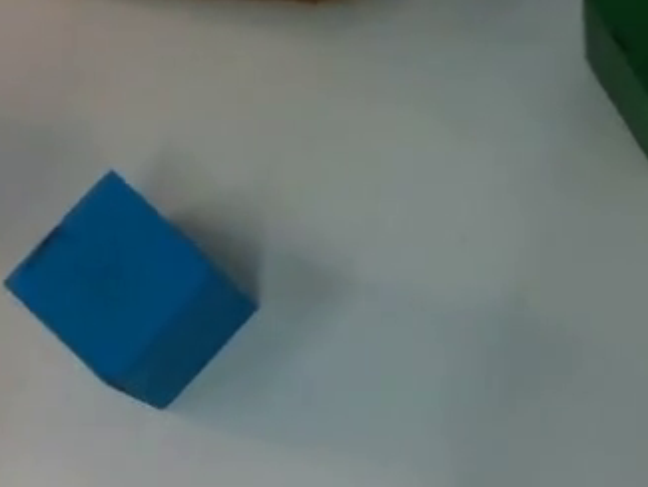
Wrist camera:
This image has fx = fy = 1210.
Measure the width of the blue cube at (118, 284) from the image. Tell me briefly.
Somewhere near 6.5 cm.
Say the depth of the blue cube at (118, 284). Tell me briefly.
Somewhere near 37.4 cm.
